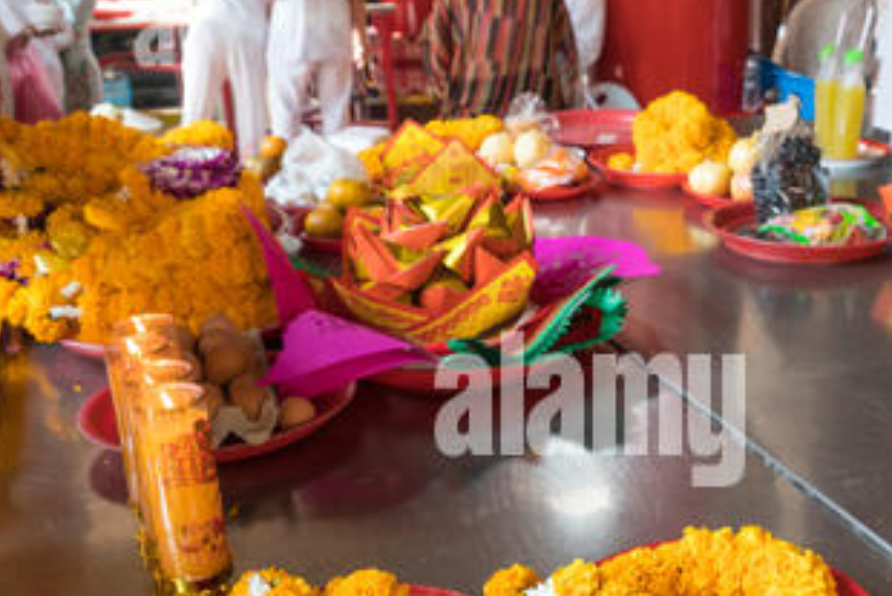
In terms of distance to the camera, between the plastic bottle at pixel (827, 99) and the yellow candle at pixel (182, 496) the larger belongs to the plastic bottle.
The camera's distance to pixel (292, 551) comes out to 104.4 cm.
Judging by eye, pixel (890, 519) is 107.0 cm from the camera.
Of pixel (628, 378) and pixel (703, 505), the one in front from the camera's view is pixel (703, 505).
